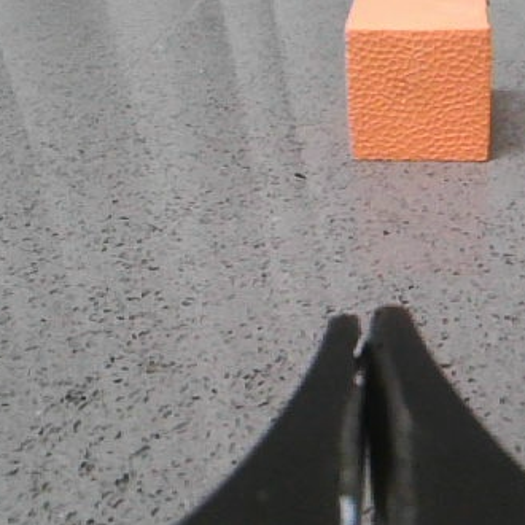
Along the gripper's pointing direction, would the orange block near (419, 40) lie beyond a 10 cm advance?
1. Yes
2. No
1
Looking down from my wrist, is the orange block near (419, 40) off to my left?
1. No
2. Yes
1
